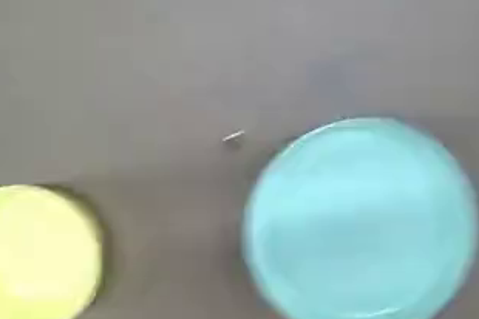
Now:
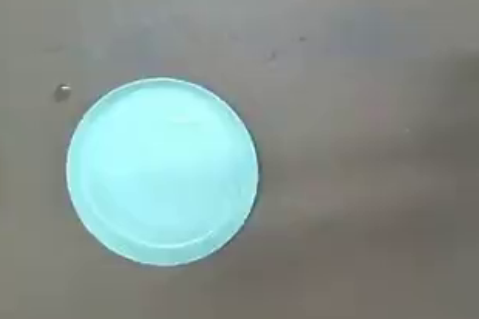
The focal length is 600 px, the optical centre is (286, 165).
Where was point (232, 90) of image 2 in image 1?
[435, 126]
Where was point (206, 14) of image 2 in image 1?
[402, 38]
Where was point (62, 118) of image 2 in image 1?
[236, 172]
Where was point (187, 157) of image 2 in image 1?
[385, 208]
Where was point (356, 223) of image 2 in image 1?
out of view
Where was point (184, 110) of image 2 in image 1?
[380, 154]
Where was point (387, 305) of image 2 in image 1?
out of view
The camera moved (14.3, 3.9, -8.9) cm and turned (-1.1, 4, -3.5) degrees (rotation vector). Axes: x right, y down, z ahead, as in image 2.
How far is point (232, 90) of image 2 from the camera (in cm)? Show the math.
Match in image 1: (435, 126)
Lens distortion: small
Without the rotation = (435, 126) rotated by (1.1, -4, 3.5) degrees = (394, 123)
Parallax in x = 394 − 232 = 162 px
Pixels from centre = 394 − 286 = 108 px
Depth = (focal length × move right − pixels from centre × move ahead) ÷ parallax = (600 × 14.3 − 108 × (-8.9)) ÷ 162 = (8580 − (-961.2)) ÷ 162 = 9541.2 ÷ 162 = 58.9 cm
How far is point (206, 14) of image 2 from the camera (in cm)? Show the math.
Match in image 1: (402, 38)
Lens distortion: small
Without the rotation = (402, 38) rotated by (1.1, -4, 3.5) degrees = (367, 33)
Parallax in x = 367 − 206 = 161 px
Pixels from centre = 367 − 286 = 81 px
Depth = (focal length × move right − pixels from centre × move ahead) ÷ parallax = (600 × 14.3 − 81 × (-8.9)) ÷ 161 = (8580 − (-720.9)) ÷ 161 = 9300.9 ÷ 161 = 57.8 cm
